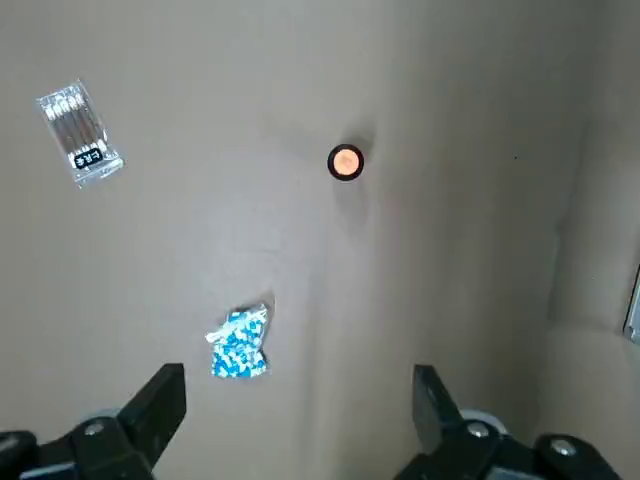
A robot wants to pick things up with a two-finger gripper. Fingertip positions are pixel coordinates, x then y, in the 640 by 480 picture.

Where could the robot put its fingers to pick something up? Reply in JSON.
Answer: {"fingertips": [[329, 141], [361, 183]]}

